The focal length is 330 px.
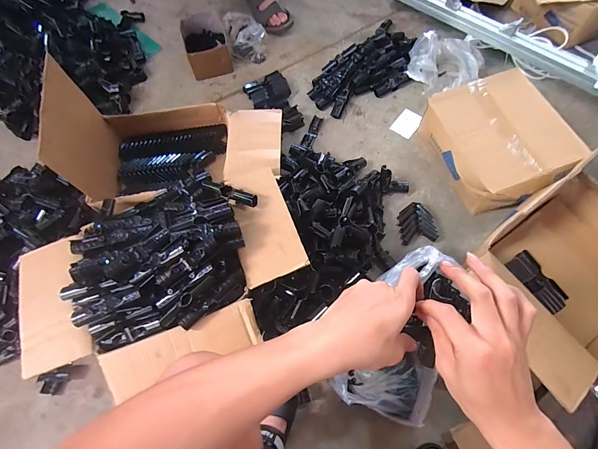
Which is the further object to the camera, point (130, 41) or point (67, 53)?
point (130, 41)

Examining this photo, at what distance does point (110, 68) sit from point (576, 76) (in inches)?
54.04

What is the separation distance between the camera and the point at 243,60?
3.665ft

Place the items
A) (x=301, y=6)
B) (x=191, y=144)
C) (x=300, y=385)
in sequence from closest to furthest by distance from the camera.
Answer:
(x=300, y=385) < (x=191, y=144) < (x=301, y=6)

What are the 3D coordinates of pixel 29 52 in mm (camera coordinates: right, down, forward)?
(-836, -536, 1032)

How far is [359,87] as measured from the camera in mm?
1023

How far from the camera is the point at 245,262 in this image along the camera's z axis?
0.697 metres

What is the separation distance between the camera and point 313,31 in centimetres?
116.7

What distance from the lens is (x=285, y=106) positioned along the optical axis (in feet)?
3.363

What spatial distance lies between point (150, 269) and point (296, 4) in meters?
1.126

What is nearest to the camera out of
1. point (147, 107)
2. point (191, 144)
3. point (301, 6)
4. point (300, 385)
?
point (300, 385)

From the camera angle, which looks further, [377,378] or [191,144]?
[191,144]

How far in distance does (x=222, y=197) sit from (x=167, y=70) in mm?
659

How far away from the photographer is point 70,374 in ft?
2.431

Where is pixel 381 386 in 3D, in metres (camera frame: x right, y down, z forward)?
(0.176, 0.344, 0.707)

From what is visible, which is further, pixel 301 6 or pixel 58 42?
pixel 301 6

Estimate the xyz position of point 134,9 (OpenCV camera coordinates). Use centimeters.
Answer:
(-63.3, -82.8, 126.6)

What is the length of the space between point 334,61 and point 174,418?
105.0 cm

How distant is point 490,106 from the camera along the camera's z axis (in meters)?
0.808

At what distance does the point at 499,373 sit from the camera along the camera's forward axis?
0.961 feet

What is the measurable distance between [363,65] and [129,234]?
81.3 centimetres

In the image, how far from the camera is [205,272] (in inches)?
24.76

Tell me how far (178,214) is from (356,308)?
1.655 feet
